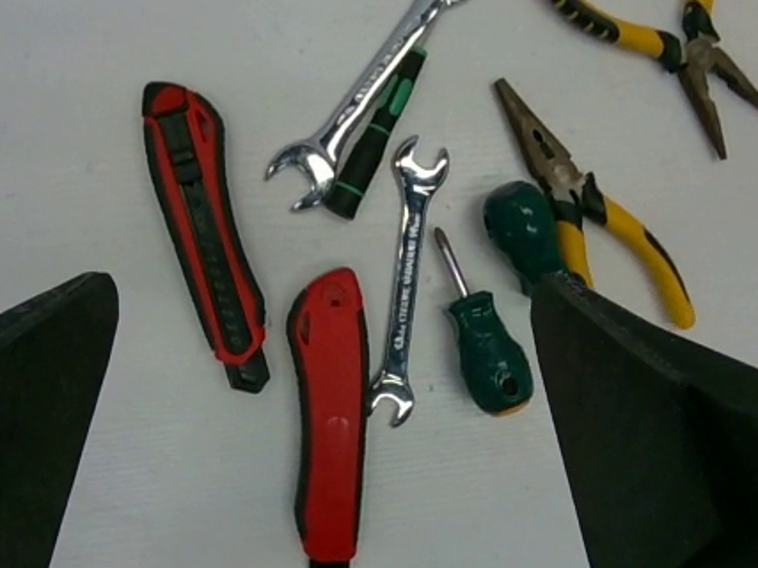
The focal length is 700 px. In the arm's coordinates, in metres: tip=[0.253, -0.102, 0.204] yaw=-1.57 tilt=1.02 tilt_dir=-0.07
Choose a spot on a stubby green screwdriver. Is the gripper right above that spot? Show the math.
Stubby green screwdriver: pixel (487, 345)
Going straight down, the gripper lands at: (293, 298)
Gap right in the picture ≈ 0.093 m
Gap up in the picture ≈ -0.023 m
Picture right, in the arm's axes = (cos(yaw), sin(yaw)) = (cos(-1.57), sin(-1.57)) = (0.001, -1.000)
Picture up, in the arm's axes = (-sin(yaw), cos(yaw)) = (1.000, 0.001)
Move = gap right × picture right + gap up × picture up = 0.093 × (0.001, -1.000) + (-0.023) × (1.000, 0.001) = (-0.023, -0.093) m
New position = tip + move = (0.253, -0.102) + (-0.023, -0.093) = (0.230, -0.195) m
Length of the move = √((-0.023)² + (-0.093)²) = 0.096 m
Lined up (within 0.02 m)? 0.096 ≥ 0.02, so no
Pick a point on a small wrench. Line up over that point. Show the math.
Small wrench: pixel (402, 283)
Going straight down, the gripper lands at: (293, 298)
Gap right in the picture ≈ 0.056 m
Gap up in the picture ≈ 0.008 m
Picture right, in the arm's axes = (cos(yaw), sin(yaw)) = (cos(-1.57), sin(-1.57)) = (0.001, -1.000)
Picture up, in the arm's axes = (-sin(yaw), cos(yaw)) = (1.000, 0.001)
Move = gap right × picture right + gap up × picture up = 0.056 × (0.001, -1.000) + 0.008 × (1.000, 0.001) = (0.008, -0.056) m
New position = tip + move = (0.253, -0.102) + (0.008, -0.056) = (0.261, -0.158) m
Length of the move = √(0.008² + (-0.056)²) = 0.057 m
Already lined up (within 0.02 m)? 0.057 ≥ 0.02, so no
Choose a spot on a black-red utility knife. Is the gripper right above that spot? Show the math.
Black-red utility knife: pixel (203, 229)
Going straight down, the gripper lands at: (293, 298)
Gap right in the picture ≈ -0.044 m
Gap up in the picture ≈ 0.033 m
Picture right, in the arm's axes = (cos(yaw), sin(yaw)) = (cos(-1.57), sin(-1.57)) = (0.001, -1.000)
Picture up, in the arm's axes = (-sin(yaw), cos(yaw)) = (1.000, 0.001)
Move = gap right × picture right + gap up × picture up = -0.044 × (0.001, -1.000) + 0.033 × (1.000, 0.001) = (0.033, 0.044) m
New position = tip + move = (0.253, -0.102) + (0.033, 0.044) = (0.286, -0.058) m
Length of the move = √(0.033² + 0.044²) = 0.055 m
Lined up (within 0.02 m)? 0.055 ≥ 0.02, so no
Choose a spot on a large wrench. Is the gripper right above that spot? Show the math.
Large wrench: pixel (377, 78)
Going straight down, the gripper lands at: (293, 298)
Gap right in the picture ≈ 0.043 m
Gap up in the picture ≈ 0.114 m
Picture right, in the arm's axes = (cos(yaw), sin(yaw)) = (cos(-1.57), sin(-1.57)) = (0.001, -1.000)
Picture up, in the arm's axes = (-sin(yaw), cos(yaw)) = (1.000, 0.001)
Move = gap right × picture right + gap up × picture up = 0.043 × (0.001, -1.000) + 0.114 × (1.000, 0.001) = (0.114, -0.043) m
New position = tip + move = (0.253, -0.102) + (0.114, -0.043) = (0.367, -0.145) m
Length of the move = √(0.114² + (-0.043)²) = 0.122 m
Lined up (within 0.02 m)? 0.122 ≥ 0.02, so no
